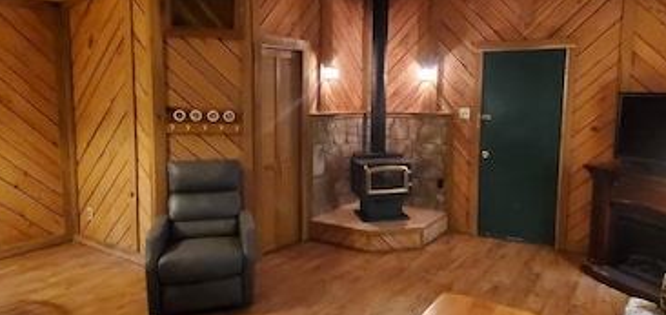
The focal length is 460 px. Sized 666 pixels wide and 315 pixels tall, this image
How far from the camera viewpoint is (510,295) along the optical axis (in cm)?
342

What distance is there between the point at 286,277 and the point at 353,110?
7.27 feet

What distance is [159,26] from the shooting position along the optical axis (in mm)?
3744

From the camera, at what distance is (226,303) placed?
10.3 feet

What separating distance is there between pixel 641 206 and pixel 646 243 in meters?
0.34

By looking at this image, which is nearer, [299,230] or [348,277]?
[348,277]

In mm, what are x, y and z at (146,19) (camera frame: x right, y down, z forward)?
(-1498, -1122, 3759)

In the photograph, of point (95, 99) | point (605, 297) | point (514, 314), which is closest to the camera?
point (514, 314)

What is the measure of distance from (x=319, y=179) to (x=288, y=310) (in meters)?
1.80

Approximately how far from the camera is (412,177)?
4.83 meters

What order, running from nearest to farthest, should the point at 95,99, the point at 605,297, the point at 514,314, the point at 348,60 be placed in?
the point at 514,314, the point at 605,297, the point at 95,99, the point at 348,60

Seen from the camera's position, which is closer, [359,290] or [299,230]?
[359,290]

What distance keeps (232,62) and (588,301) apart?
3312 millimetres

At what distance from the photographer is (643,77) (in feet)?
12.7

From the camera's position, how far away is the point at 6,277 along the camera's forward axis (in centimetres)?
383

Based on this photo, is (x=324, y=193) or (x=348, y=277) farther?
(x=324, y=193)

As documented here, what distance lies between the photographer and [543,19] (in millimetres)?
4296

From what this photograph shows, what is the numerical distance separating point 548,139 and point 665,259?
1.39m

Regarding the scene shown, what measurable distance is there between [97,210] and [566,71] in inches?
181

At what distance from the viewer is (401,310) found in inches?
126

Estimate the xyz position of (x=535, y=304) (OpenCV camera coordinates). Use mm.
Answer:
(1445, 1041, 3265)

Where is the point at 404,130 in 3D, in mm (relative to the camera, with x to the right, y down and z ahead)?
(809, -308, 5098)

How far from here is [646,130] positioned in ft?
11.8
